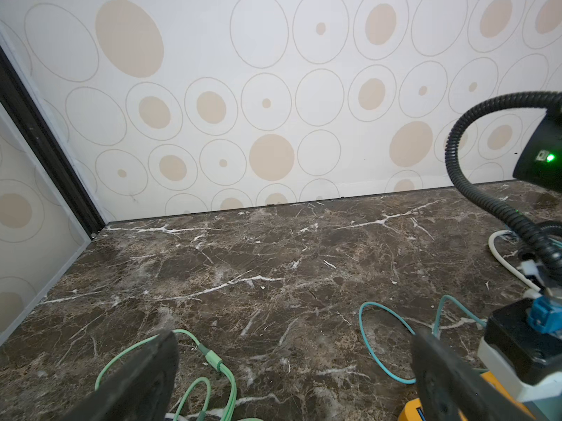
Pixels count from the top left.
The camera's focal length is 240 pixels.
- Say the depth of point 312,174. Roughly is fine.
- 58 centimetres
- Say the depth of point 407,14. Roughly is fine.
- 42 centimetres
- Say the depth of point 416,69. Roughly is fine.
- 47 centimetres
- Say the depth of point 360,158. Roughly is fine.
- 56 centimetres
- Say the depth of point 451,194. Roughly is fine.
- 54 centimetres
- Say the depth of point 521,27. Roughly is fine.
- 43 centimetres
